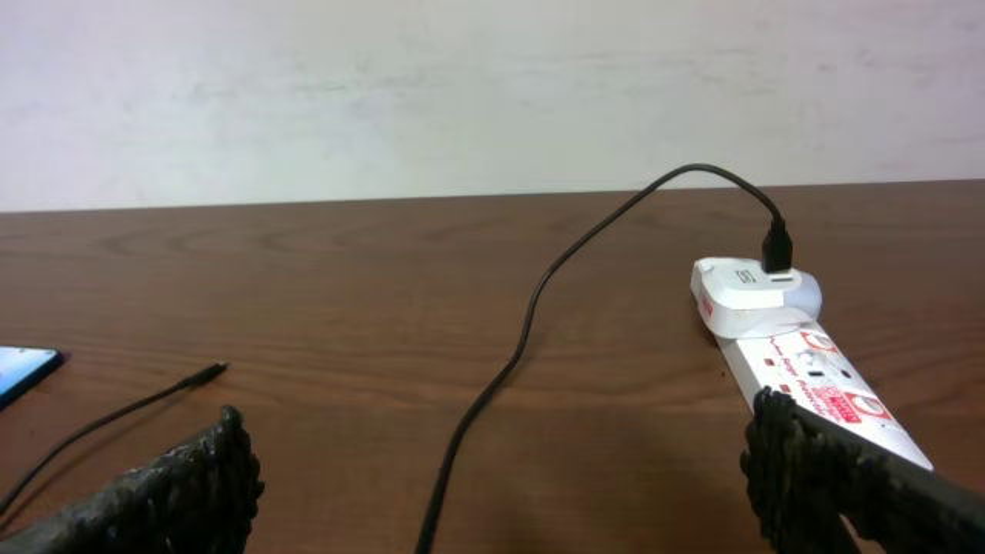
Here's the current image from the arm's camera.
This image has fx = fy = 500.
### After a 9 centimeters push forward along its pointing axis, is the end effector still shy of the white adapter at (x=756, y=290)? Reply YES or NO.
YES

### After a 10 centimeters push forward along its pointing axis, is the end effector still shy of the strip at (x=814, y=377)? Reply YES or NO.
YES

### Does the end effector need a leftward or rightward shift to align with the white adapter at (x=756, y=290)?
right

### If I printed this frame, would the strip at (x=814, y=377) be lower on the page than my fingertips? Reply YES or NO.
NO

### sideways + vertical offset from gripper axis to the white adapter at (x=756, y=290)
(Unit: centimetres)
16.8 right / 6.8 down

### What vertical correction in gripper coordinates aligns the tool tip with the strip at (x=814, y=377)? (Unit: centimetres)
10.2 down

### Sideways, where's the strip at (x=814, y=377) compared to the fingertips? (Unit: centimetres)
18.8 right

